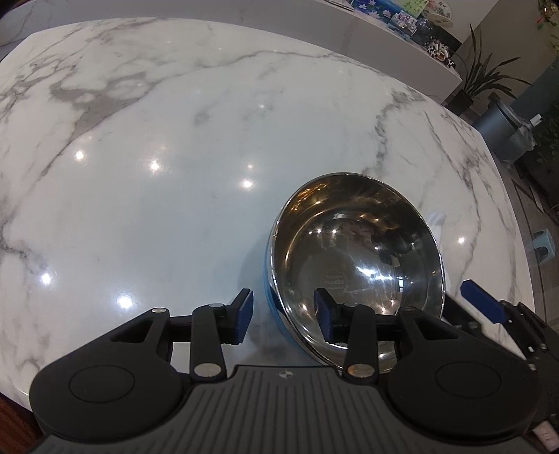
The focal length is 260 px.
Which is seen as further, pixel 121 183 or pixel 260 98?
pixel 260 98

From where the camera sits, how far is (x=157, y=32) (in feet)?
0.929

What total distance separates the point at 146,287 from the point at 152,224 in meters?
0.049

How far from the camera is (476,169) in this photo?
0.397m

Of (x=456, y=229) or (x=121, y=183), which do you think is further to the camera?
(x=456, y=229)

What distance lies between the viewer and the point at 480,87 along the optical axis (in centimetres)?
111.2

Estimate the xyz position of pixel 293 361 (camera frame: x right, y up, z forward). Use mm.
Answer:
(6, -94, 175)

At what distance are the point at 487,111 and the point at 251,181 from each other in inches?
72.71

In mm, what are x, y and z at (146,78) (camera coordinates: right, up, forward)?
(-164, 184, 239)

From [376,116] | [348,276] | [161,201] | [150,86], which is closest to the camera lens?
[348,276]

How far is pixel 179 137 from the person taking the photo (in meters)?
0.220

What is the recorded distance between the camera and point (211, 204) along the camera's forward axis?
20.4 cm

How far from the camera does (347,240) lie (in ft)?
0.581

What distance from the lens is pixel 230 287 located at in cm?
18.4

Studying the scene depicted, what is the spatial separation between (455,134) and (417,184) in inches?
10.20

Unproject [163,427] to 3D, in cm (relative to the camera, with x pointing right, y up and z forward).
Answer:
(-2.4, -3.9, 3.7)

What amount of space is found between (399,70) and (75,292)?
159.1 cm

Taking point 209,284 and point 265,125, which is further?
point 265,125

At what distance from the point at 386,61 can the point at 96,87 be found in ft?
4.621

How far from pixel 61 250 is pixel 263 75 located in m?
0.300

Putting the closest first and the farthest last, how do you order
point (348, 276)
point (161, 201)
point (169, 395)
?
point (169, 395)
point (348, 276)
point (161, 201)

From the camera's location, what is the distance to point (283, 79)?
0.993ft

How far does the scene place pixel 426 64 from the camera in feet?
3.509
